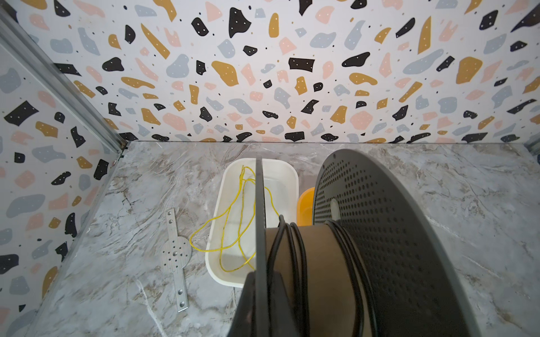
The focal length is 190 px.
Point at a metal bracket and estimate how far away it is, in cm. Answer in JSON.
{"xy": [175, 249], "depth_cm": 39.5}
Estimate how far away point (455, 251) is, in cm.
38.5
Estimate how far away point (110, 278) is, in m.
0.377
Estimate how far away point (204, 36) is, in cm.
34.9
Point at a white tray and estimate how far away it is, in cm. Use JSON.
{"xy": [280, 173], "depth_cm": 44.7}
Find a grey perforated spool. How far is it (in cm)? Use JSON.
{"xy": [422, 305], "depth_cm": 7.2}
